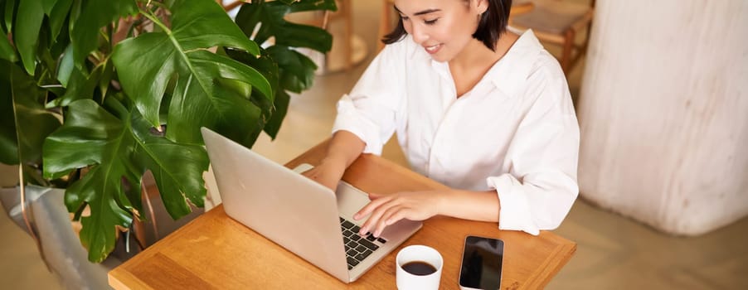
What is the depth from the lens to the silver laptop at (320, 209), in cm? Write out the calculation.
Edge pixels: (201, 129), (406, 239)
True size across the line of sight ≈ 41.6 cm
Size in pixels = sqrt((406 - 201)^2 + (239 - 129)^2) = 233 px
Focal length ≈ 700 px
Depth = focal length * true size / size in pixels = 700 * 41.6 / 233 = 125.0 cm
